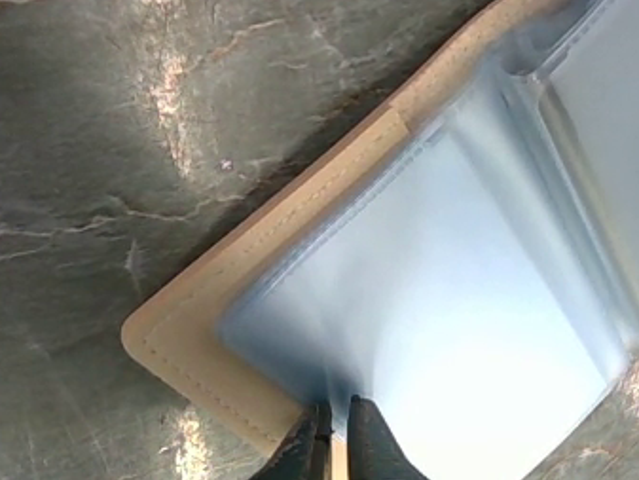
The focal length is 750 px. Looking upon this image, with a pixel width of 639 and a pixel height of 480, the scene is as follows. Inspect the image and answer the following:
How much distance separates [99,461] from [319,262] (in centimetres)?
5.3

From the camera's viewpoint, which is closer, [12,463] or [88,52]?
[88,52]

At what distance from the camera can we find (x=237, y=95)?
0.113 metres

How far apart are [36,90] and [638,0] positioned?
0.328 feet

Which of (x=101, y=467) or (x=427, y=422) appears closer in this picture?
(x=101, y=467)

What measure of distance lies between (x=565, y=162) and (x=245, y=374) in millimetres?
71

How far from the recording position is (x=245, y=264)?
0.404 feet

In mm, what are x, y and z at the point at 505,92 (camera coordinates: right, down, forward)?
(32, -25, 129)

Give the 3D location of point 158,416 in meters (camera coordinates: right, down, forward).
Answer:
(-0.029, 0.032, 0.132)

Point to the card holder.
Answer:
(203,340)

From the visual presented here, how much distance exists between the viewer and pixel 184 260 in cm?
12.1

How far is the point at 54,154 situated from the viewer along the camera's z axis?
104 millimetres

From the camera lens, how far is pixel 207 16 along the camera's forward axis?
10.6cm

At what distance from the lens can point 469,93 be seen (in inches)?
5.01

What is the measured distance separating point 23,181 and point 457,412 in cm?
10.0

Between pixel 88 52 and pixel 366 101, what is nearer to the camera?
pixel 88 52

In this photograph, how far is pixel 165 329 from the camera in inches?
4.83

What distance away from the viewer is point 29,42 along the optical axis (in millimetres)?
97
